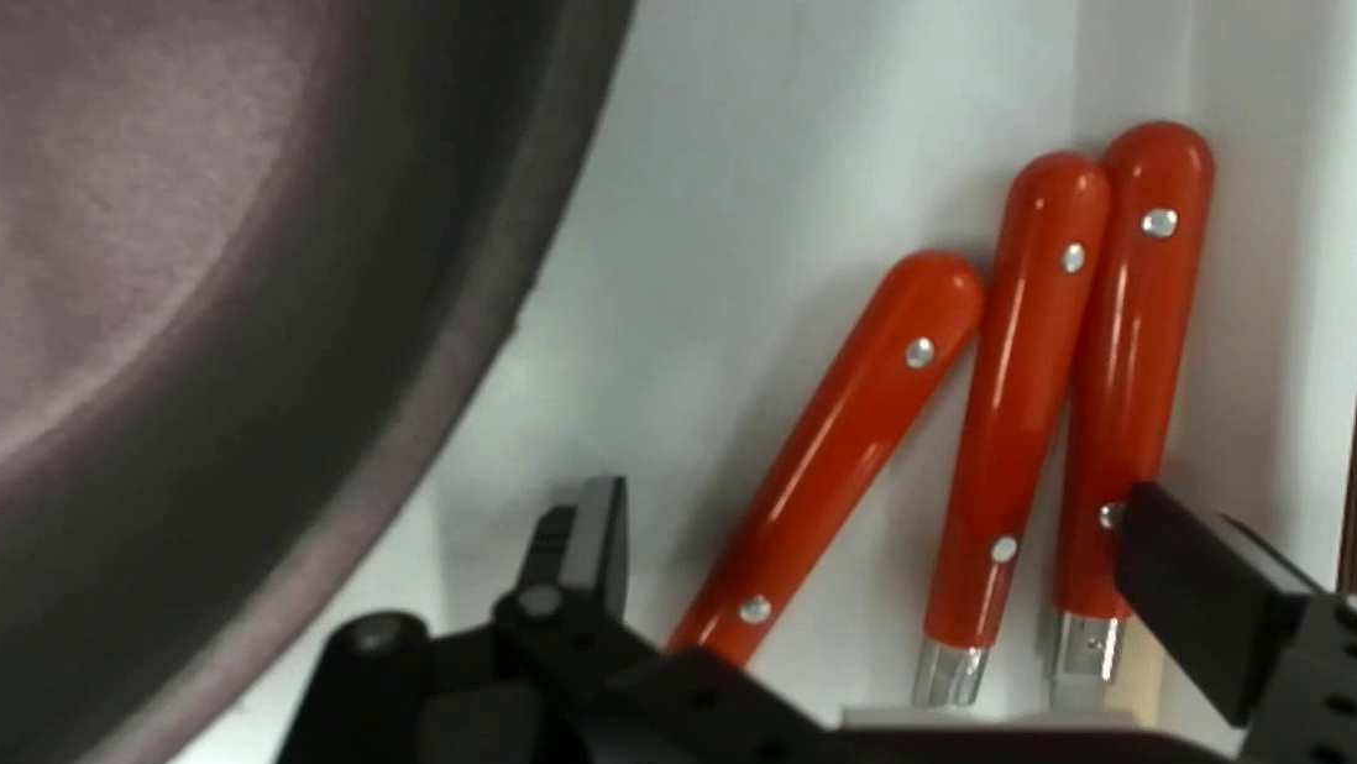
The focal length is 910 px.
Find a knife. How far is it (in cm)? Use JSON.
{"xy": [913, 329], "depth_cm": 14.7}
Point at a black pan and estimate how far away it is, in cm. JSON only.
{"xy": [244, 150], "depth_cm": 13.8}
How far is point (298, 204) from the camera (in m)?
0.139
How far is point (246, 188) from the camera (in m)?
0.139
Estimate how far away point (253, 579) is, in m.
0.103
